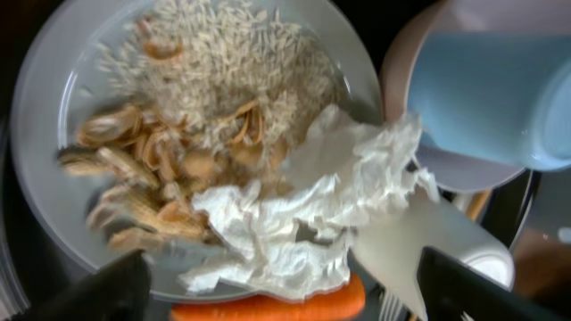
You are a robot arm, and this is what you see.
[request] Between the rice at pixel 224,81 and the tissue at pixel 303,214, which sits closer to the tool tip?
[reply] tissue
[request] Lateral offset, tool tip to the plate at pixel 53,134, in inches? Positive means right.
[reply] -4.5
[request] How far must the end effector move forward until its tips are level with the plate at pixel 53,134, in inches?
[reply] 2.4
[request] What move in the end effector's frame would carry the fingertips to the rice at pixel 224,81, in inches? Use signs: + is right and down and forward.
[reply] [-1.2, -1.7, 3.2]
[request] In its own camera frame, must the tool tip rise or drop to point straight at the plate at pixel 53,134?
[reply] up
